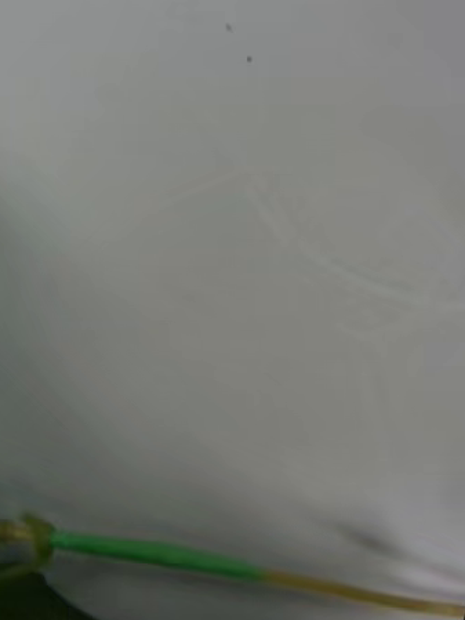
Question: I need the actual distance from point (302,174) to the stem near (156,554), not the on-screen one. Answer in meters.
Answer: 0.092 m.

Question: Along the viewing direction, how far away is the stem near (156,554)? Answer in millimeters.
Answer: 123 mm.

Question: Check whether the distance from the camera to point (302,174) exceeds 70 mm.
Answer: Yes.

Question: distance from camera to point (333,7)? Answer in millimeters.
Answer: 110 mm.

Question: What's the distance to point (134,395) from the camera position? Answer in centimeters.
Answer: 11.8 cm.

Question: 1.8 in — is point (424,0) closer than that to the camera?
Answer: No.

